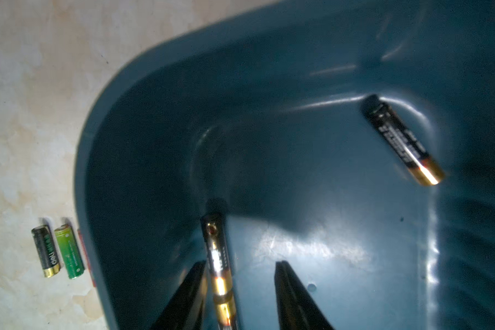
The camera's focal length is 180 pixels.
The battery at x=218, y=256 sits 30 millimetres from the gripper's fingertips.
